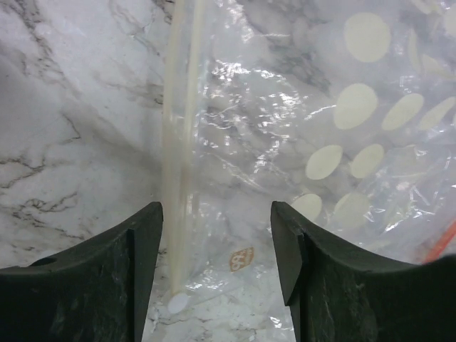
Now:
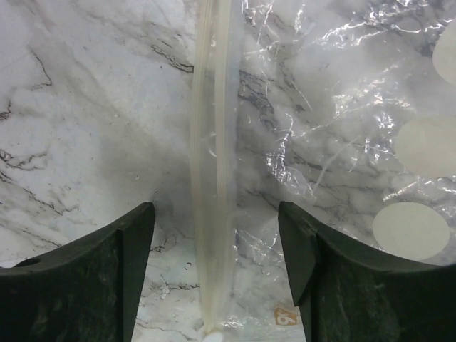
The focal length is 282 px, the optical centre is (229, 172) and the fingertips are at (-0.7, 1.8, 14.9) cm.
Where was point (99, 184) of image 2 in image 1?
[121, 208]
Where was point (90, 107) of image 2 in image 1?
[112, 149]
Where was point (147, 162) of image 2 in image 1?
[159, 182]
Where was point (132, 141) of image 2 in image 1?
[146, 168]
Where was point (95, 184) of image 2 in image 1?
[118, 209]
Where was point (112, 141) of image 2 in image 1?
[130, 171]
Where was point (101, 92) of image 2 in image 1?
[120, 136]
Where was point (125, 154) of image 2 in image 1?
[141, 179]
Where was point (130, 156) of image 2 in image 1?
[145, 180]
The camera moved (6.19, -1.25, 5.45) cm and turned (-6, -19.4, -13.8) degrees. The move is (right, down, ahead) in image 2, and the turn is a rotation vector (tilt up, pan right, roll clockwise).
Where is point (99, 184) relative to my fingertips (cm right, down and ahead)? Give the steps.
Match in image 1: (121, 208)
Lens distortion: small
Without the rotation = (121, 208) rotated by (6, 19.4, 13.8) degrees = (219, 163)
Parallax in x = 219 - 99 = 120 px
Pixels from centre = 219 - 229 = -10 px
Depth = (focal length * move right - pixels from centre * move ahead) / parallax = (282 * 6.19 - (-10) * 5.45) / 120 = (1745.58 - (-54.5)) / 120 = 1800.08 / 120 = 15.0 cm
Right of the camera = (x - centre x) * depth / focal length = (99 - 229) * 15.0 / 282 = -6.9 cm
Down from the camera = (y - centre y) * depth / focal length = (184 - 172) * 15.0 / 282 = 0.6 cm
From the fingertips = (right, down, depth) - fingertips = (-6.9, 0.6, 15.0) - (-0.7, 1.8, 14.9) = (-6.2, -1.2, 0.1) cm
Would closing now pinch that exact spot? no
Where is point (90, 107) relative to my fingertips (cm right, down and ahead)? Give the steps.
Match in image 1: (112, 149)
Lens distortion: small
Without the rotation = (112, 149) rotated by (6, 19.4, 13.8) degrees = (223, 107)
Parallax in x = 223 - 90 = 133 px
Pixels from centre = 223 - 229 = -6 px
Depth = (focal length * move right - pixels from centre * move ahead) / parallax = (282 * 6.19 - (-6) * 5.45) / 133 = (1745.58 - (-32.7)) / 133 = 1778.28 / 133 = 13.4 cm
Right of the camera = (x - centre x) * depth / focal length = (90 - 229) * 13.4 / 282 = -6.6 cm
Down from the camera = (y - centre y) * depth / focal length = (107 - 172) * 13.4 / 282 = -3.1 cm
From the fingertips = (right, down, depth) - fingertips = (-6.6, -3.1, 13.4) - (-0.7, 1.8, 14.9) = (-5.9, -4.9, -1.5) cm
Would closing now pinch that exact spot? no
